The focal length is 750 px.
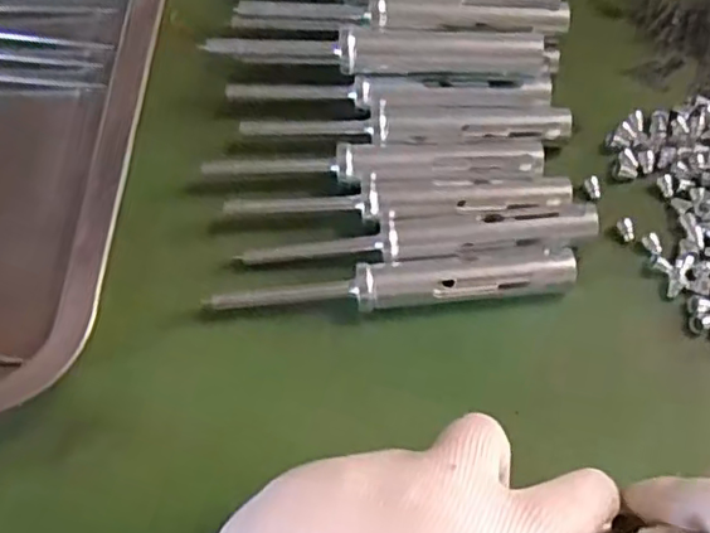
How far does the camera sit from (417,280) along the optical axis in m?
0.297

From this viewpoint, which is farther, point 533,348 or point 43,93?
point 43,93

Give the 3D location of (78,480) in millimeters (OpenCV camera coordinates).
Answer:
(-101, 80, 285)

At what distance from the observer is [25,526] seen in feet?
0.911

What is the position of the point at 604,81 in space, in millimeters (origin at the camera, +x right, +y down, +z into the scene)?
(118, -86, 349)

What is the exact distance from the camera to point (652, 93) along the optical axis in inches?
13.54

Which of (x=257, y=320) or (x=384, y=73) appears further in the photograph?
(x=384, y=73)

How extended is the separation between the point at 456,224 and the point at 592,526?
0.134 m

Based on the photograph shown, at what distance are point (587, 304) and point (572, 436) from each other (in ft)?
0.181

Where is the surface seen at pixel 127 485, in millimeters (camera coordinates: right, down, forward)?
(-83, 82, 283)

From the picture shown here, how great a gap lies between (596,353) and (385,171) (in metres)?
0.115

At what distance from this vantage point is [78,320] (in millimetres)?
276

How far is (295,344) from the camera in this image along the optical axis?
30.1 cm

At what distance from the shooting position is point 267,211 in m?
0.328

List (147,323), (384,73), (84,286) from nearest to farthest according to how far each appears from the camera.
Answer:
(84,286)
(147,323)
(384,73)

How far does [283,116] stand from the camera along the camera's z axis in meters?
0.344

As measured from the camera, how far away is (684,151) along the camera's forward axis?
32.6 centimetres

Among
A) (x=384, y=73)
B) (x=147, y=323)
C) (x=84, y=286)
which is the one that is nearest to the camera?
(x=84, y=286)

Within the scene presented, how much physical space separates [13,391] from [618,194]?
0.816 feet

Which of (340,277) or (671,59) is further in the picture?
(671,59)

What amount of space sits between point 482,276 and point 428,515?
4.85 inches

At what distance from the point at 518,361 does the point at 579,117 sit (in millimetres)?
123

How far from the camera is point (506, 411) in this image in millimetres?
286
